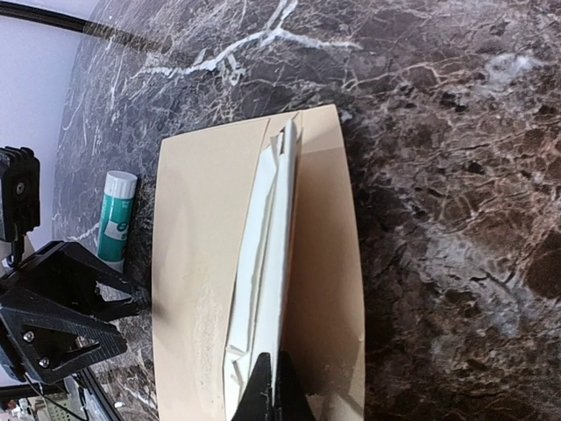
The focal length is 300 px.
need distance the letter located at (263,246) to the glue stick located at (117,219)
I need it in cm. Digits only.
Answer:
13.7
Which one is deeper in the image, the glue stick located at (117,219) or the letter located at (263,246)?
Answer:
glue stick
For my depth test, please say which of the surface at (455,59) and the surface at (48,301) is the farther object.
Answer:
surface at (48,301)
What's the z-distance of the surface at (413,342) from the camera? I need it in cm. Digits only.
Answer:
7.7
Under 7 cm from the camera, the surface at (333,197)?
Answer:
no
Does the surface at (153,198) or the surface at (405,291) sit farther from the camera?
Answer:
surface at (153,198)
Estimate the distance between the camera and the surface at (458,36). I need it in cm. Digits only.
Answer:
6.8
how far apart the surface at (405,291) and the surface at (48,301)
I need it in cm. Digits only.
Answer:
17.8
